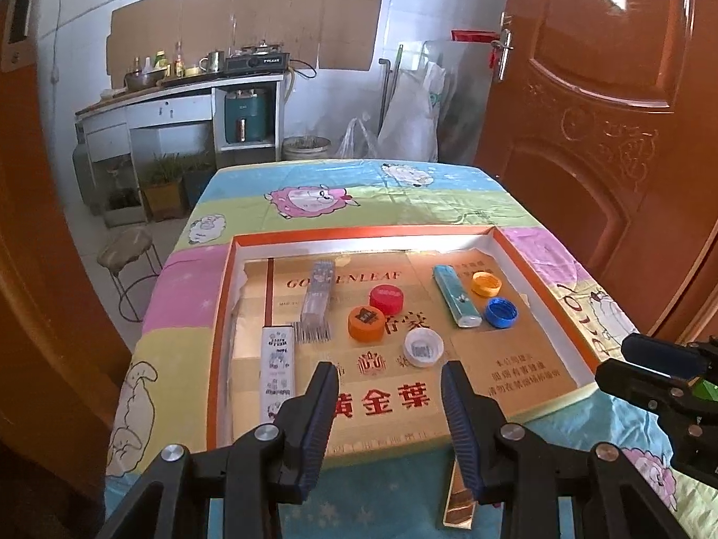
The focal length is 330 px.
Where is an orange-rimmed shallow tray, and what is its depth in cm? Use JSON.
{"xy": [221, 339], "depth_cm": 21.9}
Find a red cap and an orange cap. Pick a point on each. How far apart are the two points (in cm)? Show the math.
Red cap: pixel (387, 298), depth ≈ 28.2 cm
Orange cap: pixel (366, 323), depth ≈ 25.4 cm
Gap across the image ≈ 2.4 cm
Depth gap = 28.2 - 25.4 = 2.8 cm
Straight-line distance = √(gap across the image² + depth gap²) = √(2.4² + 2.8²) = 3.7 cm
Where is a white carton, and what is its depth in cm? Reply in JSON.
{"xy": [278, 371], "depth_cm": 21.0}
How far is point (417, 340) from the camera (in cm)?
25.0
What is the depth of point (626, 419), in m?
0.223
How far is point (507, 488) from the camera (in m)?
0.064
